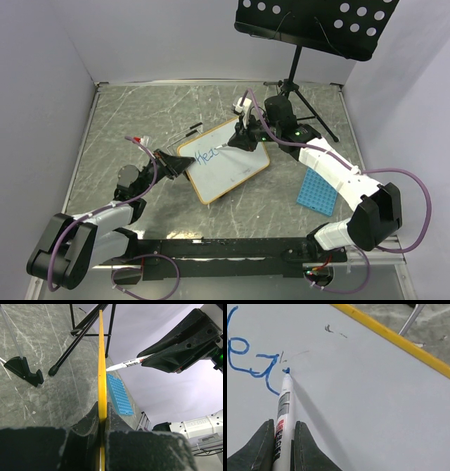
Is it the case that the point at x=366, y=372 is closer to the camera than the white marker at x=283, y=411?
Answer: nope
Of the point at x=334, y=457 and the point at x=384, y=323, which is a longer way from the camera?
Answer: the point at x=384, y=323
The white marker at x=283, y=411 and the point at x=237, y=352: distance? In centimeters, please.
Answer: 8.2 cm
